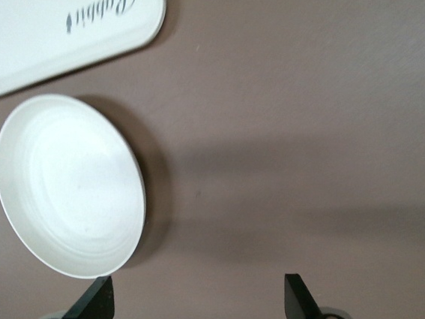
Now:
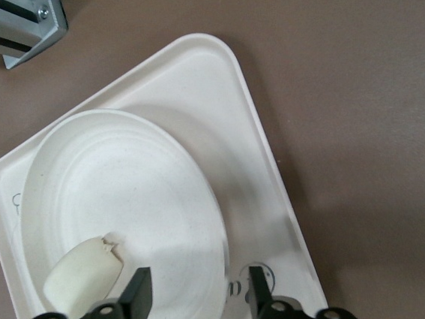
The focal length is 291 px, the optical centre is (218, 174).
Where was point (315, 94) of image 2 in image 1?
out of view
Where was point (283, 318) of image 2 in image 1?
on the gripper
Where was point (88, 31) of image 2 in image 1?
out of view
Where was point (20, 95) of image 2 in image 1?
out of view
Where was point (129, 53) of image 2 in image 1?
out of view
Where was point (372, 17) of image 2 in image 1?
out of view
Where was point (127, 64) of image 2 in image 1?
out of view
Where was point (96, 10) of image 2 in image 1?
out of view
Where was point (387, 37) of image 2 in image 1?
out of view
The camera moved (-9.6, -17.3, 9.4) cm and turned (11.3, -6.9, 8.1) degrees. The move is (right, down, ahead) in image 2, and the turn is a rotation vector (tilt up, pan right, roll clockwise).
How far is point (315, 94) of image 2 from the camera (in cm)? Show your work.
In image 1: out of view, so can't triangulate
Estimated depth ≈ 16.8 cm
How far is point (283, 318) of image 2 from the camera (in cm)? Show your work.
In image 1: it moves with the camera, so can't triangulate
Estimated depth ≈ 10.6 cm
